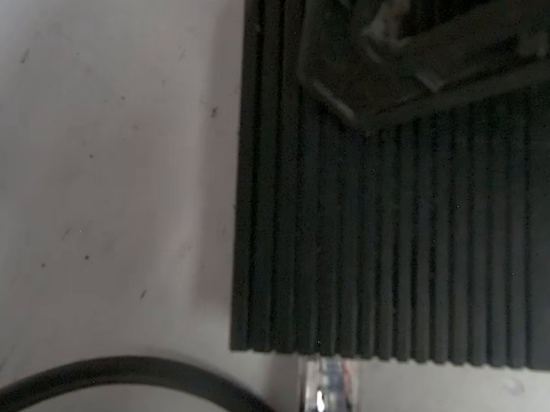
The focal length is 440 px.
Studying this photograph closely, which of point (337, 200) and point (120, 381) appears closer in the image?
point (337, 200)

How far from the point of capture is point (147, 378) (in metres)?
0.111

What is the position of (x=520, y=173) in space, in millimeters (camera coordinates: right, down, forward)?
(41, -5, 71)

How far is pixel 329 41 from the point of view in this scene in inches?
2.67

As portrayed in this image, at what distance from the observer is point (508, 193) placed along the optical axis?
71mm

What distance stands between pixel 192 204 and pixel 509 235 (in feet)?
0.244

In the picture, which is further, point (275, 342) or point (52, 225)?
point (52, 225)

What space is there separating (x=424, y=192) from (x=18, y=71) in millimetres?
120

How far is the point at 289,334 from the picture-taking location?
3.05 inches

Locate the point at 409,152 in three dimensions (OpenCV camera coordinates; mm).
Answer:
(24, -9, 76)

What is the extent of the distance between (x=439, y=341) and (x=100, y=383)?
8.7 centimetres

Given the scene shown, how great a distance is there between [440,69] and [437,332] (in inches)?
1.51

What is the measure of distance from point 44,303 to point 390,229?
0.096 m

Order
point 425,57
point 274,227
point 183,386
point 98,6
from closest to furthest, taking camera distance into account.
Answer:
1. point 425,57
2. point 274,227
3. point 183,386
4. point 98,6

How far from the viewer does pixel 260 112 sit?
0.086 meters

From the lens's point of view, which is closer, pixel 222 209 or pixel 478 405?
pixel 478 405

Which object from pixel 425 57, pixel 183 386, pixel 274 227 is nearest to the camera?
pixel 425 57

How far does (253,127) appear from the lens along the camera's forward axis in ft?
0.278

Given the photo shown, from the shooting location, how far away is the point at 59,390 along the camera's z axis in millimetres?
118

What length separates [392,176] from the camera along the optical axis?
7.6 centimetres

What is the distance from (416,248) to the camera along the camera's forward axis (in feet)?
0.243

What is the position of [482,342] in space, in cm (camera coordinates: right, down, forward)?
(3.4, 2.1, 6.8)

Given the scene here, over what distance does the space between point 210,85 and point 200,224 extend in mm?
33
